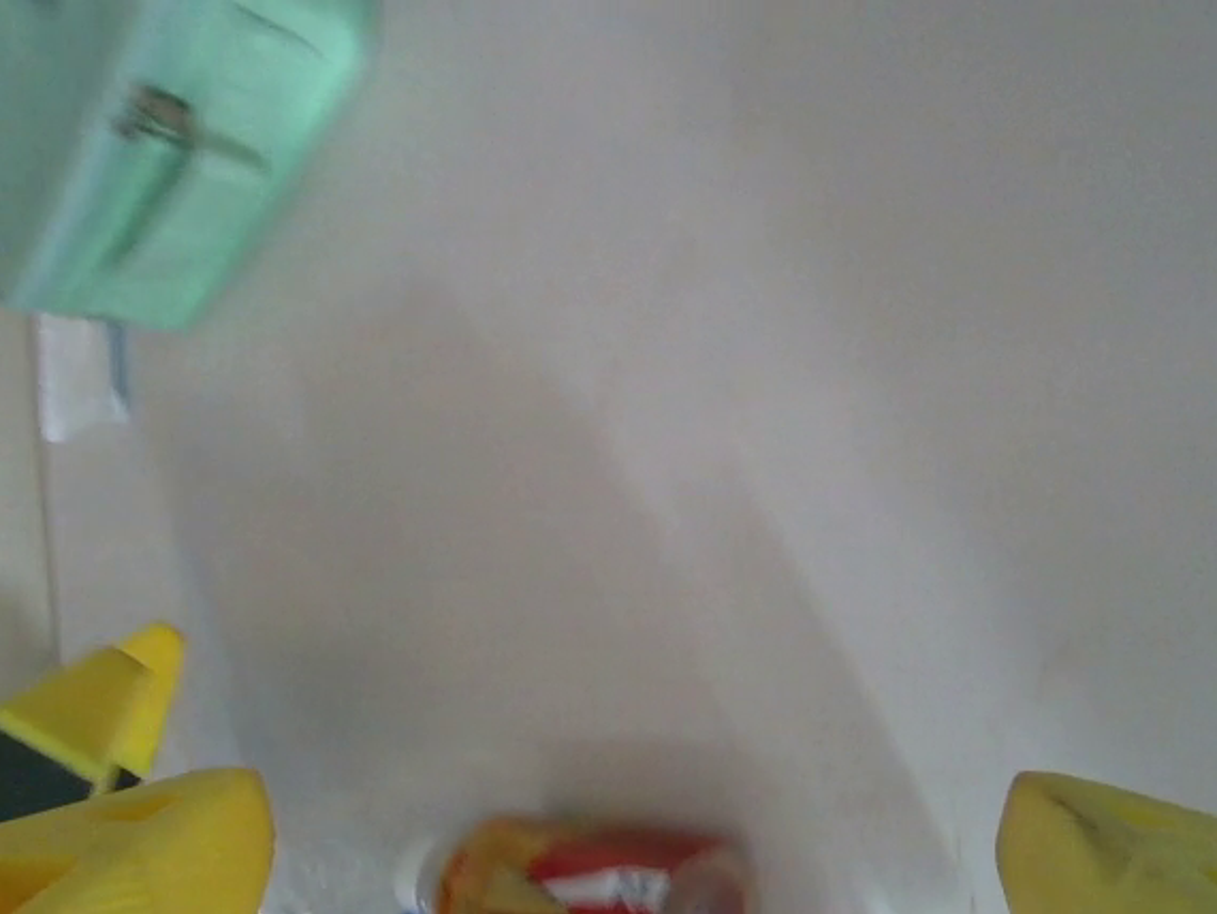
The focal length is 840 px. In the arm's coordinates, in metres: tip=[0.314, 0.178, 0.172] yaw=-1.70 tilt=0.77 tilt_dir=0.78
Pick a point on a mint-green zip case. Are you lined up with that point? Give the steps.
Mint-green zip case: pixel (131, 137)
Spot straight below the gripper: (1000, 631)
Error right in the image ≈ -0.327 m
Error up in the image ≈ 0.186 m
Image right, in the arm's axes = (cos(yaw), sin(yaw)) = (cos(-1.70), sin(-1.70)) = (-0.129, -0.992)
Image up, in the arm's axes = (-sin(yaw), cos(yaw)) = (0.992, -0.129)
Move = error right * image right + error up * image up = -0.327 * (-0.129, -0.992) + 0.186 * (0.992, -0.129) = (0.227, 0.300) m
New position = tip + move = (0.314, 0.178) + (0.227, 0.300) = (0.541, 0.478) m
Length of the move = sqrt(0.227^2 + 0.300^2) = 0.376 m
Lined up (within 0.02 m)? 0.376 >= 0.02, so no
